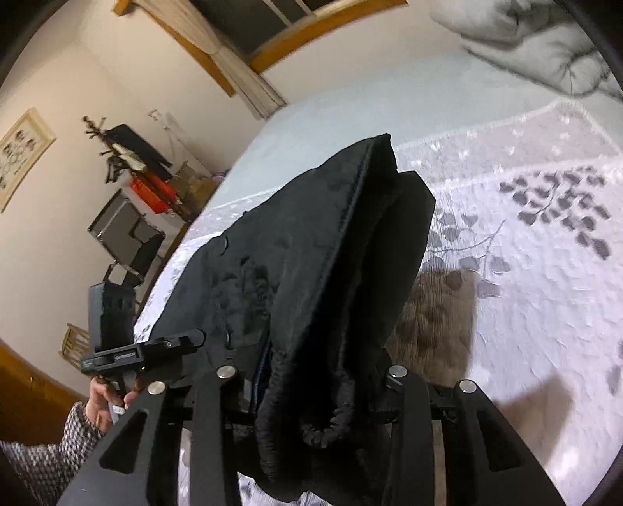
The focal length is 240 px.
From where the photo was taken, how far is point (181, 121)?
1.919 metres

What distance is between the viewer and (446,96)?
1.395ft

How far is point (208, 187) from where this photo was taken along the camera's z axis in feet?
7.317

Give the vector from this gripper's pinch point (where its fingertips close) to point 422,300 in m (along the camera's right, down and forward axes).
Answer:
(0.109, -0.001, 0.087)

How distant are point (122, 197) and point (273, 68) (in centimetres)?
149.5

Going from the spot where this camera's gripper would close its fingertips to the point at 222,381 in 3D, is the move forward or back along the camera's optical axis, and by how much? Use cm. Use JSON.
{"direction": "back", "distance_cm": 6.0}

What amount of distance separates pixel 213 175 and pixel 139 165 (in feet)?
3.403

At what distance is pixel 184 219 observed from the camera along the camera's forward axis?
2034 millimetres

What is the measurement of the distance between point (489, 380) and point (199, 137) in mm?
2776

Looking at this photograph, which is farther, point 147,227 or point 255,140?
point 147,227

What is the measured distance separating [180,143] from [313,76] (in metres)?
1.571

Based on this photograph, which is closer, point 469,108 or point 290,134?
point 469,108

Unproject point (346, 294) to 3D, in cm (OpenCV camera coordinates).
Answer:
(1.5, 1.2, 9.7)

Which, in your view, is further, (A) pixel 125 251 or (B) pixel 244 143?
(B) pixel 244 143

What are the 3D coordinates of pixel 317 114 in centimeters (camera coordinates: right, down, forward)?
(2.7, -61.6, 83.9)

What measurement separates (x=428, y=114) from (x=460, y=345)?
0.512m

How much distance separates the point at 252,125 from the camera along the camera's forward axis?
75.13 inches

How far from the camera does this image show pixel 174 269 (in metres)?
0.683

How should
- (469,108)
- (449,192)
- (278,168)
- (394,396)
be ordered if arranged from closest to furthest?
(394,396) < (449,192) < (469,108) < (278,168)

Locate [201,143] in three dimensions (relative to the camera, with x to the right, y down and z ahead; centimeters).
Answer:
(-118.0, -131.7, 215.4)

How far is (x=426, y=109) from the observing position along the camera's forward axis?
439 millimetres

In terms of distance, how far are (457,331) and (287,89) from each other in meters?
2.000

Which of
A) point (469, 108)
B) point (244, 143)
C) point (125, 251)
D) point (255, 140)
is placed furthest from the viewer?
point (244, 143)

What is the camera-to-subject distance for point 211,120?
1916 mm

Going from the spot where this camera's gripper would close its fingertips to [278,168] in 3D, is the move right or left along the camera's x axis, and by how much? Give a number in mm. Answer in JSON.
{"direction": "left", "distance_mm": 99}

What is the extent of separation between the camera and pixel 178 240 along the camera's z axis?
2047 millimetres

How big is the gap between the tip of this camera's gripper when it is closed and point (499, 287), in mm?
182
